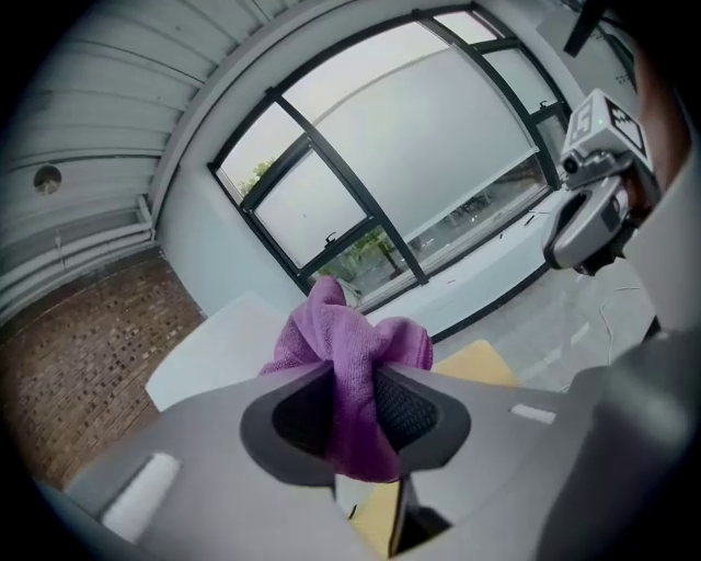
How far does the camera sit from the shade at (427, 137)? 94.8 cm
What is the distance between the camera and the surface at (300, 256)? 143.5 cm
I need the depth offset of the surface at (377, 305) relative to the cloth at (354, 368), please. 138.5 cm
Find the distance between the surface at (274, 219) and the surface at (354, 187). 74.6 cm
Checking: how far is the surface at (492, 185) from my camera right now? 104.5 cm
What depth does the camera see the surface at (354, 187) at? 111.7 cm
Please report the distance between the lens and the surface at (309, 233). 134.7 cm
Tell me the distance between the cloth at (354, 368) and the shade at (427, 137). 153.4 cm
